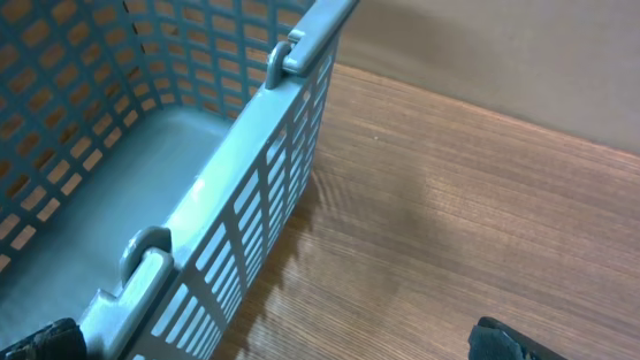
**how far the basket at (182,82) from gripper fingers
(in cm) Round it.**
42 cm in a straight line.

